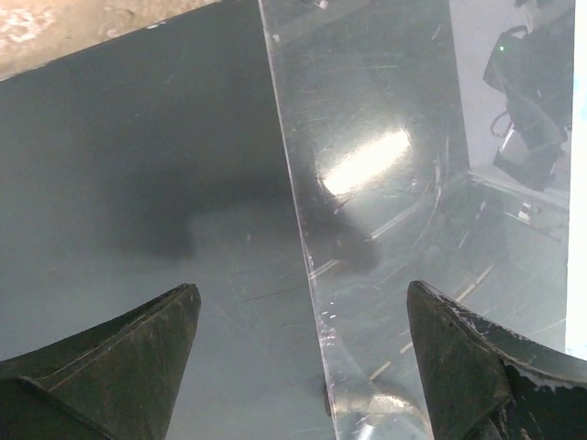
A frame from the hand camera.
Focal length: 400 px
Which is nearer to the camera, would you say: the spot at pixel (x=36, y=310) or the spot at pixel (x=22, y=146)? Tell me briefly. It's the spot at pixel (x=22, y=146).
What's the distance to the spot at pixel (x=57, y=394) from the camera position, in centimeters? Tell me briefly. The camera is 7.0cm from the spot at pixel (x=57, y=394).
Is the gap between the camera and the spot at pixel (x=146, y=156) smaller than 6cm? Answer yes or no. no
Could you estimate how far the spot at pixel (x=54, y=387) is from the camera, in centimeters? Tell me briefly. I'd say 7.0cm.
